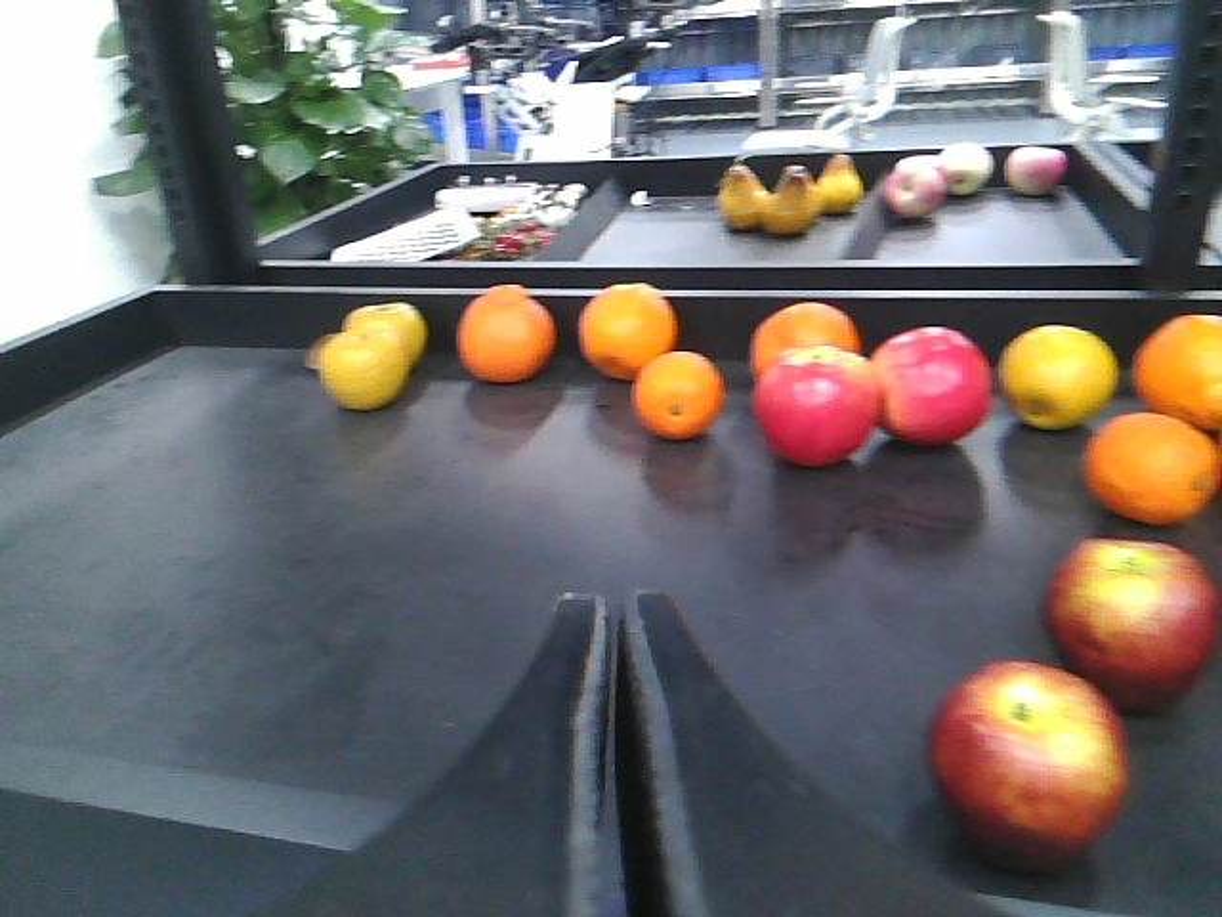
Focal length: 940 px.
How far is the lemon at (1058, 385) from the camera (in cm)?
75.7
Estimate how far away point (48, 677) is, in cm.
53.4
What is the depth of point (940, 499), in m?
0.69
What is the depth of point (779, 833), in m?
0.07
